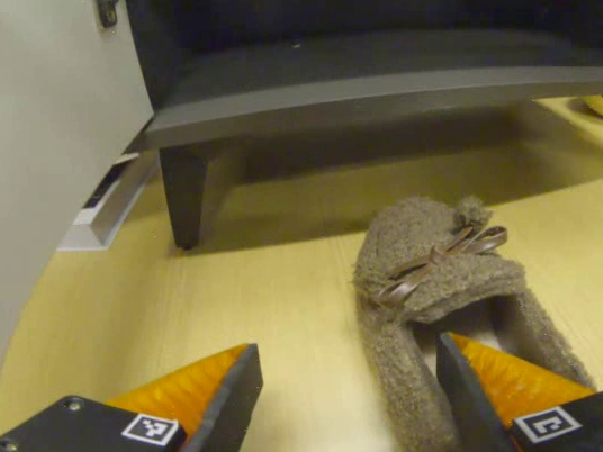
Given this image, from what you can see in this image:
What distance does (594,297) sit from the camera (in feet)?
0.627

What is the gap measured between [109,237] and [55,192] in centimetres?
22.2

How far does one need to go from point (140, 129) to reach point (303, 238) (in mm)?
158

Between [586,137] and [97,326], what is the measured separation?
568 millimetres

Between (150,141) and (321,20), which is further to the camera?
(321,20)

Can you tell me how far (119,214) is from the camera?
0.349 metres

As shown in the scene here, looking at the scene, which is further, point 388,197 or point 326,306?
point 388,197

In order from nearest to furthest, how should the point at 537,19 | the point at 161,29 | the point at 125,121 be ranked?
the point at 125,121, the point at 161,29, the point at 537,19

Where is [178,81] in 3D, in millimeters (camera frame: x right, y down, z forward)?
(-117, -144, 291)

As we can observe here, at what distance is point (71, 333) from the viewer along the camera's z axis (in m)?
0.242

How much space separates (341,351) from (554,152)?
0.333 m

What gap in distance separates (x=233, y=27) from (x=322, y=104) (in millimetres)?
274

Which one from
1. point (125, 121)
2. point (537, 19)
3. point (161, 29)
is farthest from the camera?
point (537, 19)

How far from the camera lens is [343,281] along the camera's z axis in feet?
0.837

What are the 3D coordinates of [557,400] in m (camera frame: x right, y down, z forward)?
(0.077, 0.069, 0.081)

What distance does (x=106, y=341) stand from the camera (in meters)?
0.236

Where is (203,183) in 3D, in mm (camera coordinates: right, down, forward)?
(-81, -37, 284)

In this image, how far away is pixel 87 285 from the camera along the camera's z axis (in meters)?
0.282

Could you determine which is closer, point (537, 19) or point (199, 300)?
point (199, 300)

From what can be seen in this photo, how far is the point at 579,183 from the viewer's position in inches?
11.02

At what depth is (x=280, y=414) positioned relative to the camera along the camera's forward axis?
0.186 m

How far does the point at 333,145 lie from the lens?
39.9 centimetres

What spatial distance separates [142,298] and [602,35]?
0.583 metres
